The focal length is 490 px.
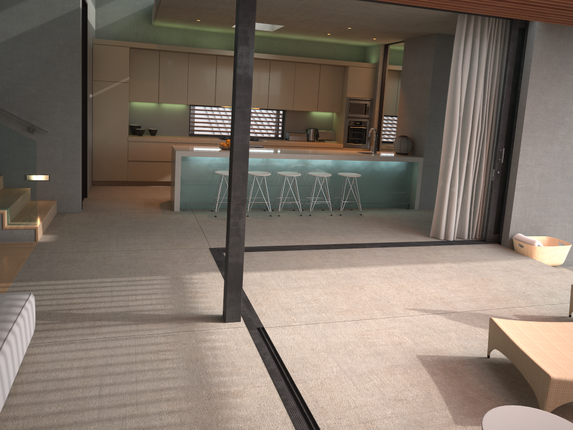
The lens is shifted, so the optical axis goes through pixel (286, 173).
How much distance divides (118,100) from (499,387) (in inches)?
297

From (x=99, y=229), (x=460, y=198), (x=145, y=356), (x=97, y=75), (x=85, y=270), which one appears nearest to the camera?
(x=145, y=356)

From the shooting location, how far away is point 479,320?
4.17 metres

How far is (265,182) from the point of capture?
782 centimetres

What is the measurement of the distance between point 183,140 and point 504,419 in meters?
7.74

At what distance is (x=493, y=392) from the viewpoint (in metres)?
3.11

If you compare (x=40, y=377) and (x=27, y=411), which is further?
(x=40, y=377)

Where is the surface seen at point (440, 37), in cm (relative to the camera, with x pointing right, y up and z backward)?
(252, 224, -812)

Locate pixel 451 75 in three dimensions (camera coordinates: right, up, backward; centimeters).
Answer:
(213, 127, -639)

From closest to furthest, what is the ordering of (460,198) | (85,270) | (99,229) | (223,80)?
(85,270) < (99,229) < (460,198) < (223,80)

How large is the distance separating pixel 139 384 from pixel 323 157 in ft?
17.5

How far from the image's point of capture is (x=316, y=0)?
605cm

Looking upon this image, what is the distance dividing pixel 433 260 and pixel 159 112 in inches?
239

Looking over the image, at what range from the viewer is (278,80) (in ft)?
32.1

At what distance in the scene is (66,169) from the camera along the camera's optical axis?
6780mm

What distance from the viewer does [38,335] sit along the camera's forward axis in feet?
11.3

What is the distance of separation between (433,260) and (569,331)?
92.7 inches

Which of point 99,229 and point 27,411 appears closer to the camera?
point 27,411

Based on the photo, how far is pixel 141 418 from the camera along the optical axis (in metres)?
2.63

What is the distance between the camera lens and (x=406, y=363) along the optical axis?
3.40m

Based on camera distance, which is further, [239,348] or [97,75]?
[97,75]

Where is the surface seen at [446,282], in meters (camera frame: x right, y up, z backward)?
(1.64, -1.11, -5.05)

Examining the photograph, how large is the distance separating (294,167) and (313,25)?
2.33 meters
